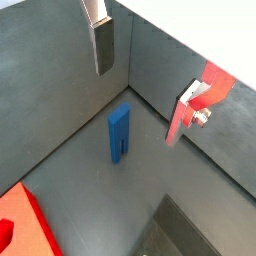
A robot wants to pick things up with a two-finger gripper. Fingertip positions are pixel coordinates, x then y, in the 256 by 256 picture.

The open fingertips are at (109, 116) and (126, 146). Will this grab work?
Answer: Yes

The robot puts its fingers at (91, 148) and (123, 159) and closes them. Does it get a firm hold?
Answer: No

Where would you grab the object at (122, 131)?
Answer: [[101, 146], [135, 112]]

